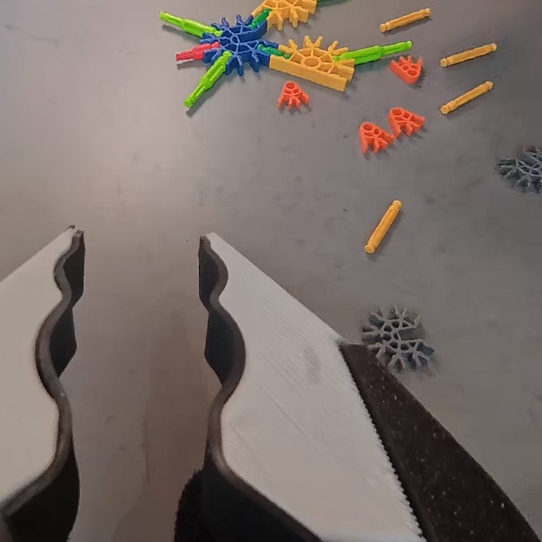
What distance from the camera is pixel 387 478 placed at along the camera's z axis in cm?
7.6

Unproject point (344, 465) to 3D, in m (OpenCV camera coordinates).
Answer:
(0.009, 0.028, 0.076)

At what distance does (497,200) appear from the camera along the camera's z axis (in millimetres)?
225

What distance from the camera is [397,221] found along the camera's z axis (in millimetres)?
217

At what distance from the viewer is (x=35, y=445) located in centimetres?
6.8

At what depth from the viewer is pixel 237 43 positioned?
0.26 m

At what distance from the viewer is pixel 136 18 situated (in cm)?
27.4

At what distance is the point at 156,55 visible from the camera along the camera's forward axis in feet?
0.85

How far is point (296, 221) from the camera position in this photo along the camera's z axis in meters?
0.21

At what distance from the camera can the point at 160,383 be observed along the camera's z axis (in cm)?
17.1
